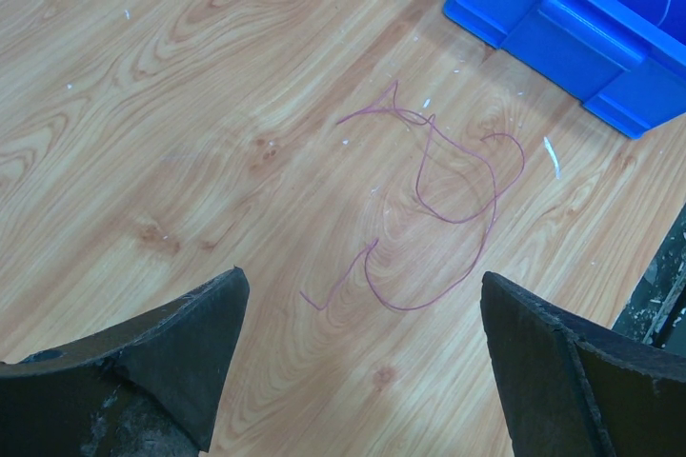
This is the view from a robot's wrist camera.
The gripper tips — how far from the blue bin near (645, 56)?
About 0.249 m from the blue bin.

